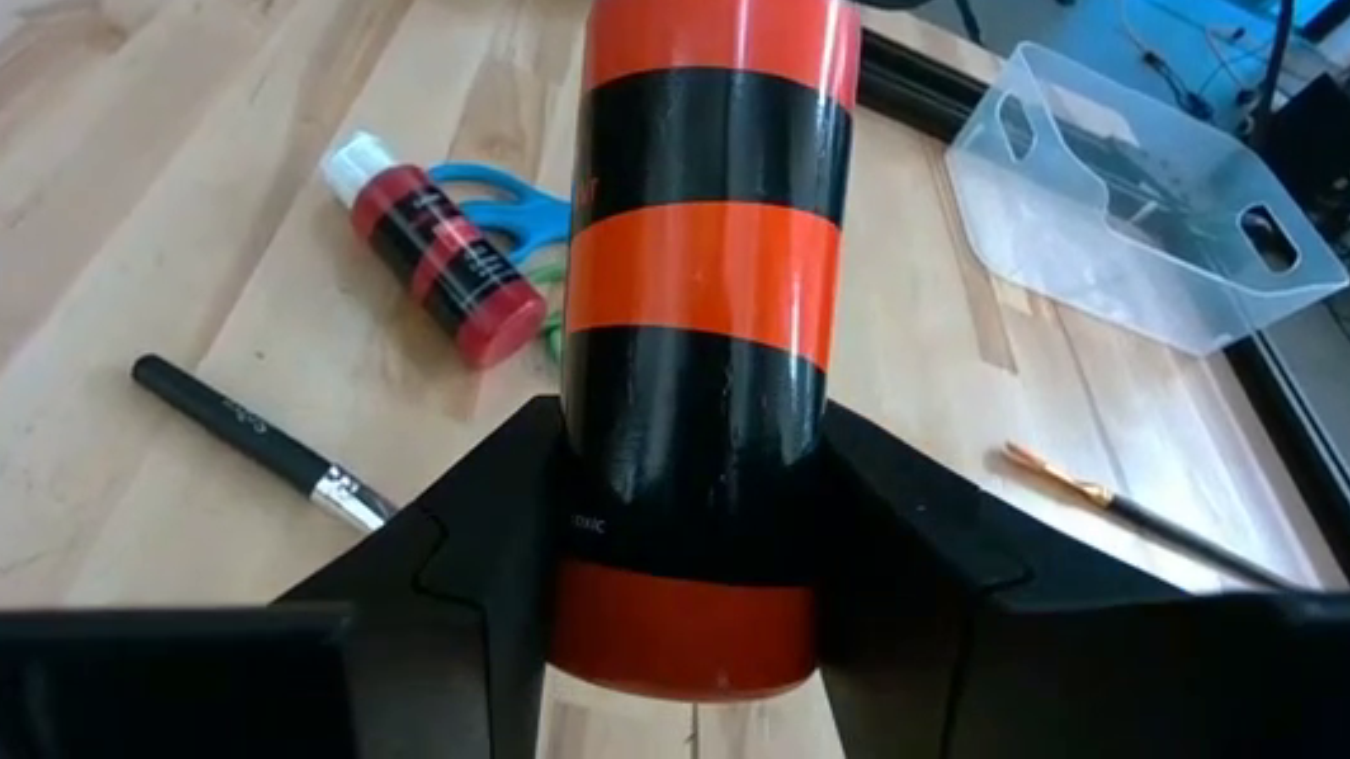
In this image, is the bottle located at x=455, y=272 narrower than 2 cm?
no

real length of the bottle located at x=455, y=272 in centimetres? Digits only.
10.1

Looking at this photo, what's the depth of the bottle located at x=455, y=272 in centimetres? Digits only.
28.4

